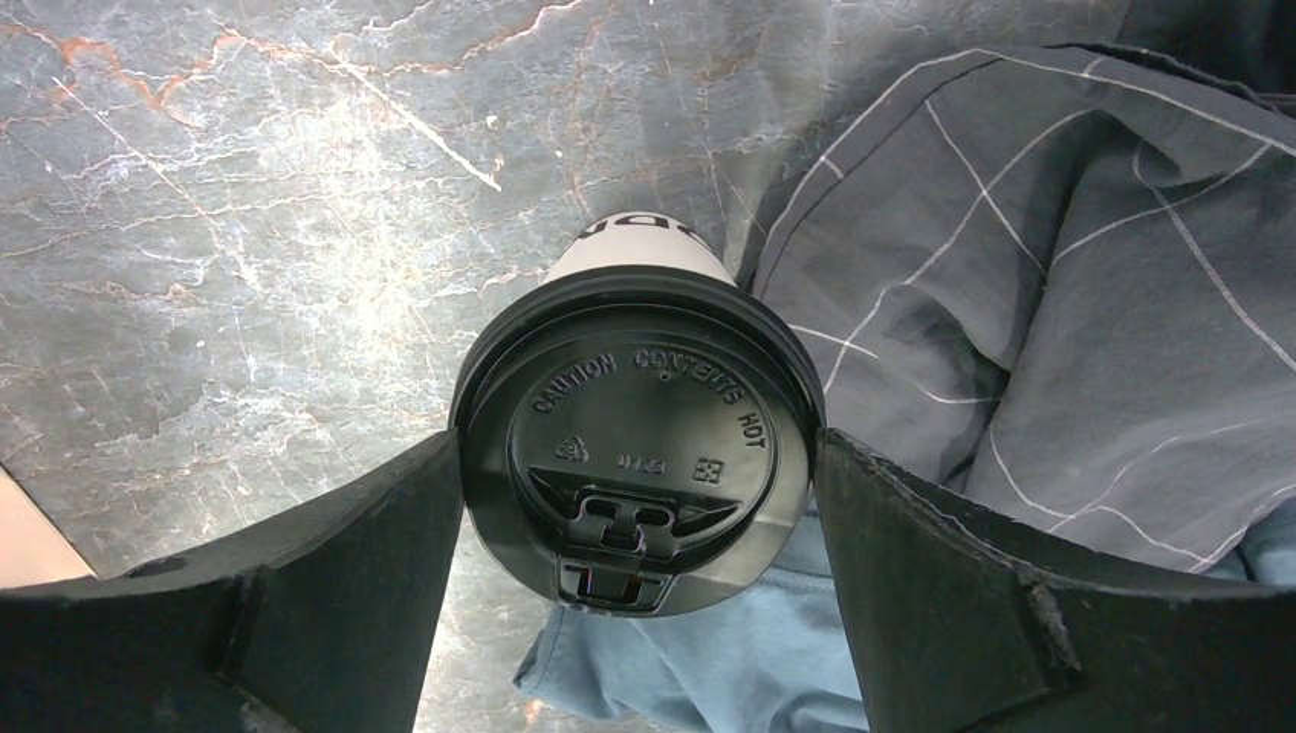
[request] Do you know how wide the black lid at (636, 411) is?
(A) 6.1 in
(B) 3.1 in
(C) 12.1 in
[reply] (B) 3.1 in
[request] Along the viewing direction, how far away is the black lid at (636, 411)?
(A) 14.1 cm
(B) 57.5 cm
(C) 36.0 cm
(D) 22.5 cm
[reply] (A) 14.1 cm
